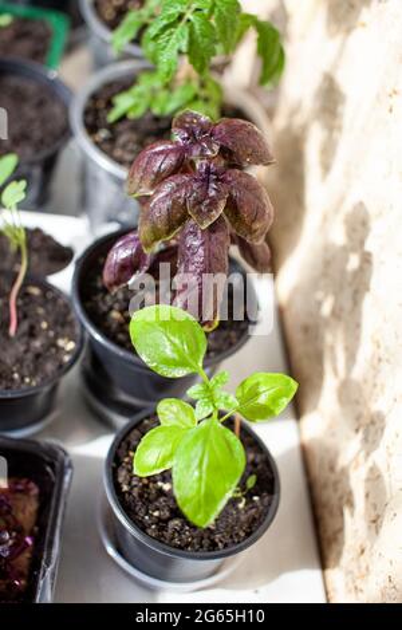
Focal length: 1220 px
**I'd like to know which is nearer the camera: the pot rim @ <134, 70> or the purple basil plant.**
The purple basil plant.

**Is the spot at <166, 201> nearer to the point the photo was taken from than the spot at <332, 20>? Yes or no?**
Yes.

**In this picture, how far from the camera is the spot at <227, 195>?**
0.592 m.

